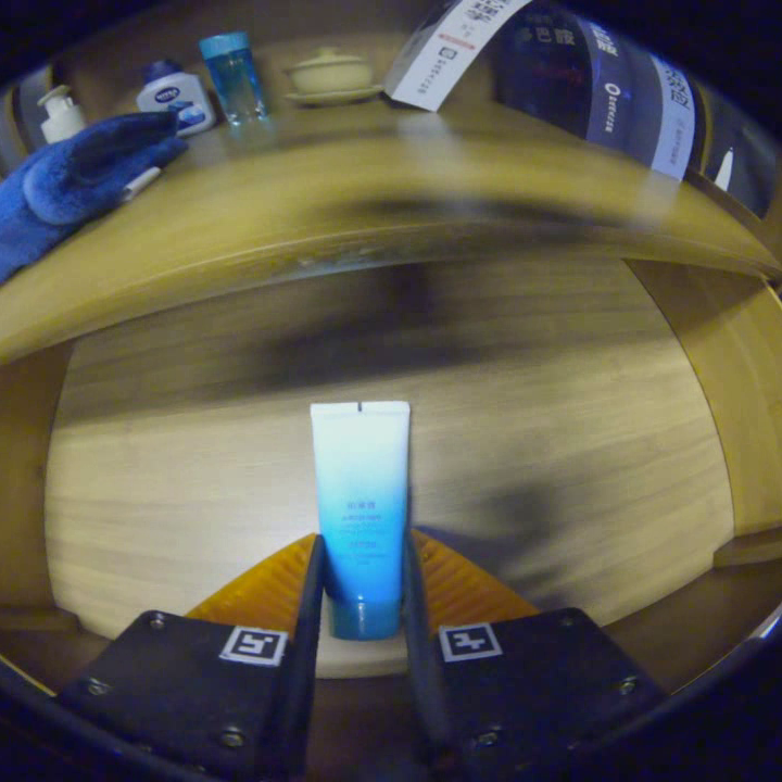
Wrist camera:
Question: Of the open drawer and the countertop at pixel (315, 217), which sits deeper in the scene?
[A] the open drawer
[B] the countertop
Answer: [A] the open drawer

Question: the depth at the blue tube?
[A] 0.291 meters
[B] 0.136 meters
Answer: [B] 0.136 meters

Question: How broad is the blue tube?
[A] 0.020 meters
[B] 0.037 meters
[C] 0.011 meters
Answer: [B] 0.037 meters

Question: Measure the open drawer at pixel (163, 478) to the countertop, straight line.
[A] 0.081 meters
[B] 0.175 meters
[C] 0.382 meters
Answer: [B] 0.175 meters

